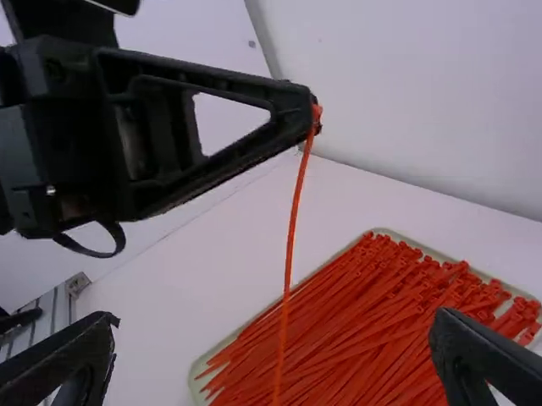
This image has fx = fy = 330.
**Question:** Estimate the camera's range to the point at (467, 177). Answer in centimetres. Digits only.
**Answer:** 54.5

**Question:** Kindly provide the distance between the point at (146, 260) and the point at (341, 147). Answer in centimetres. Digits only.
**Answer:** 52.4

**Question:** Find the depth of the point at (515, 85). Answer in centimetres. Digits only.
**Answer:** 41.5

